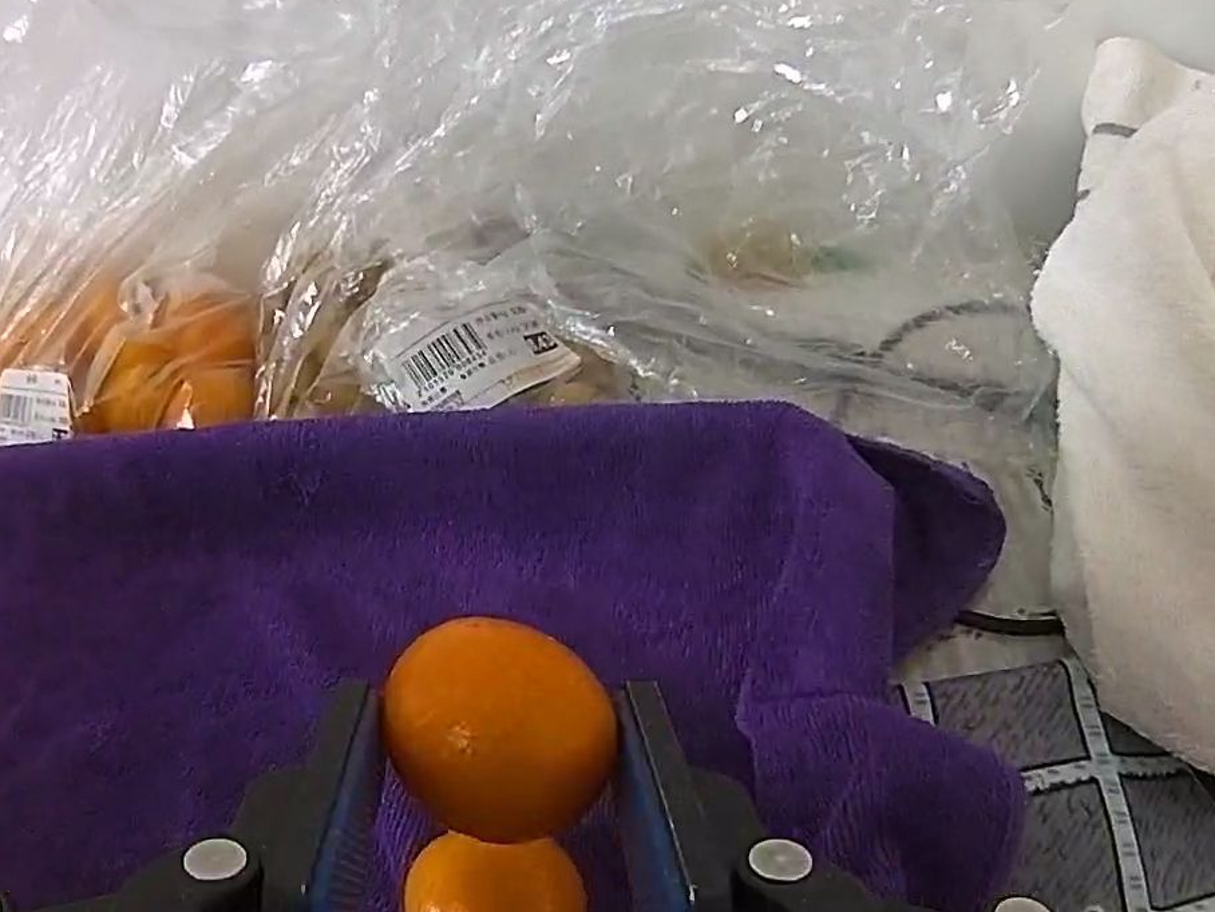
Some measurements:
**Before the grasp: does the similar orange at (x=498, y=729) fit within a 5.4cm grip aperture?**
Yes

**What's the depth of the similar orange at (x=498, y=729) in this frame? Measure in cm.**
~10.4cm

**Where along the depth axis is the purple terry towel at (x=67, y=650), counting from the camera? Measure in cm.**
~22.2cm

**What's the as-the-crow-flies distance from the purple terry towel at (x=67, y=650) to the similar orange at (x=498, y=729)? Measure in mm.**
~176mm

